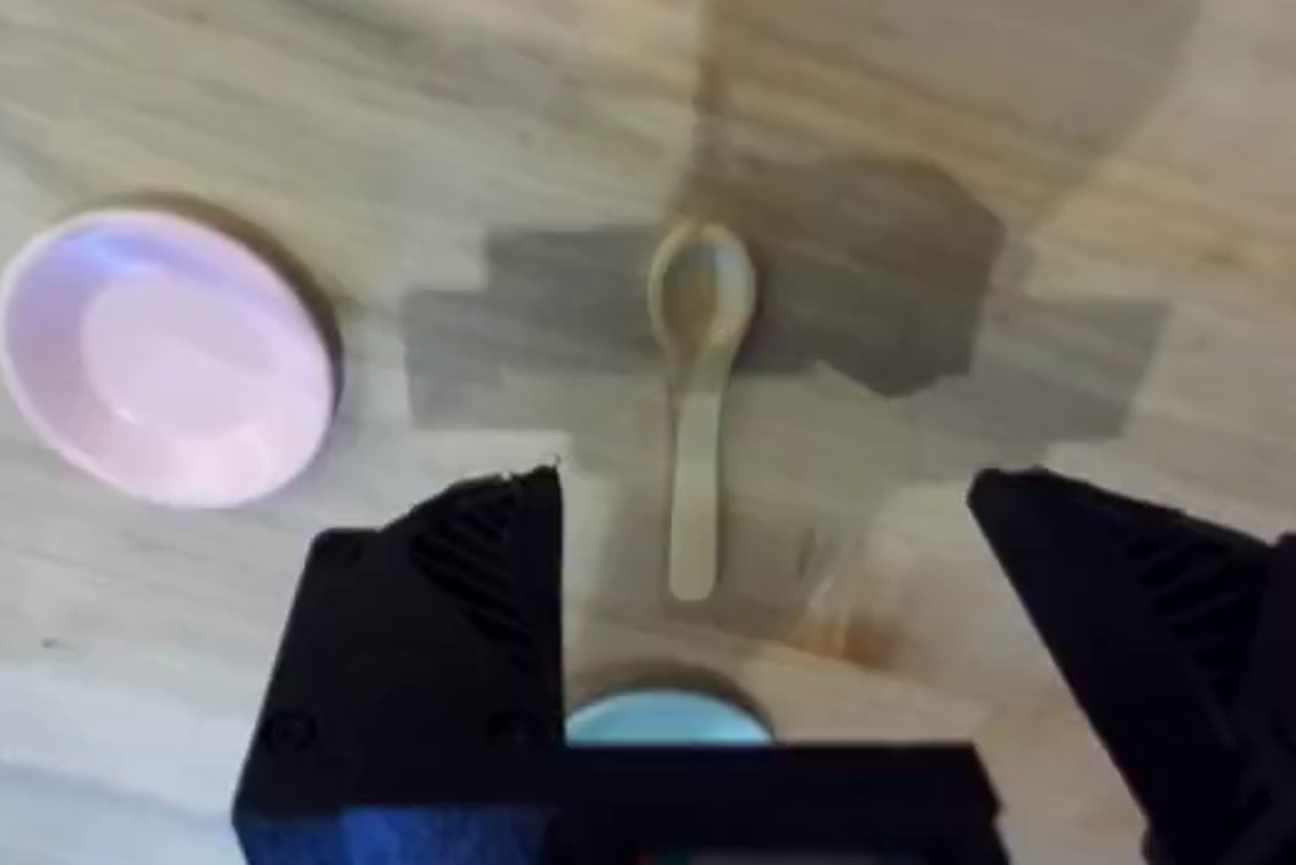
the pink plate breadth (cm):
7.9
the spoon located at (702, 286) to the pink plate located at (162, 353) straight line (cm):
13.3
